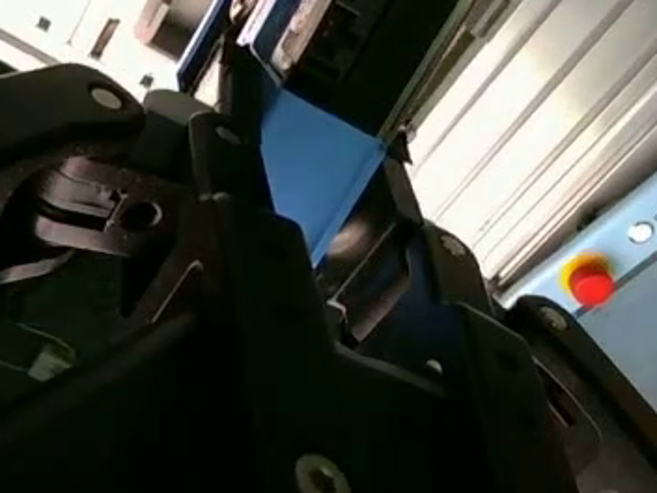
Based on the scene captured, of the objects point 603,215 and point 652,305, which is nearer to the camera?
point 603,215

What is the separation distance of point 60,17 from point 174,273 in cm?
43.3

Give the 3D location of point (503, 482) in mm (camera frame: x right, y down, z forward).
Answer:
(17, 23, 79)

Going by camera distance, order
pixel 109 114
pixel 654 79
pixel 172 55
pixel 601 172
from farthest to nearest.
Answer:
pixel 601 172, pixel 654 79, pixel 172 55, pixel 109 114

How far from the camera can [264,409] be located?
0.228ft

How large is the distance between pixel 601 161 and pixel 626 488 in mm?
491

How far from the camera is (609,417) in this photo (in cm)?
11.1

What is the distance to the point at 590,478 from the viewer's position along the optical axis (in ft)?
0.361

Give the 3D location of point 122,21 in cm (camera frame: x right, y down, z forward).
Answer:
(-13.9, -15.2, 47.5)

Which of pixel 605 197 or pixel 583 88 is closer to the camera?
pixel 583 88

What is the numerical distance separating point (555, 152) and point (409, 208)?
0.449 meters

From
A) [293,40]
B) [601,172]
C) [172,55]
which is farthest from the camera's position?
[601,172]

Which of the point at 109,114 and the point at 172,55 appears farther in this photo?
the point at 172,55

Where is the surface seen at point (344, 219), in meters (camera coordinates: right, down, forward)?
(0.003, -0.005, 0.135)

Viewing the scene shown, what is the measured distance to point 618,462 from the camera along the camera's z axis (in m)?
0.108

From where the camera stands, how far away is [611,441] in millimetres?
110

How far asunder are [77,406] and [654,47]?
0.527m

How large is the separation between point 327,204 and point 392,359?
3.2cm

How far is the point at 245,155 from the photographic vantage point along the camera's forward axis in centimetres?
11.2

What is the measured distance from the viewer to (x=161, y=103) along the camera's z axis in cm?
12.1

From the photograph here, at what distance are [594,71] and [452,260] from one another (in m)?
0.445

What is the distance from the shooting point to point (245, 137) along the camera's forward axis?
117 millimetres

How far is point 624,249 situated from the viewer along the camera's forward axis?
0.559 m
